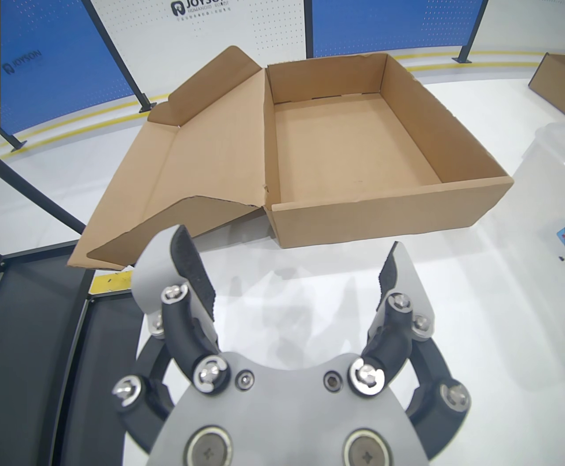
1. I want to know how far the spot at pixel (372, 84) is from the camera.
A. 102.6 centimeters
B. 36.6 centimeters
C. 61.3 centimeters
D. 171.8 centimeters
B
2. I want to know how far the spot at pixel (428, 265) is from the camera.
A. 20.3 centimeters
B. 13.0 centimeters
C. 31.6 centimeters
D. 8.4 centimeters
A
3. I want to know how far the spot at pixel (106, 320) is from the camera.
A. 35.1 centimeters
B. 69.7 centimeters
A
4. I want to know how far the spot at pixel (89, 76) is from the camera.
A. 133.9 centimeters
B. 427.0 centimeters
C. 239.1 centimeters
A
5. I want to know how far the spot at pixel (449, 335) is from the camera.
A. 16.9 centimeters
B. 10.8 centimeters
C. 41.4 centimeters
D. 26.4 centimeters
A
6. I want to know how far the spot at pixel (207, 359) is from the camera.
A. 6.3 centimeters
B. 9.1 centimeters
A
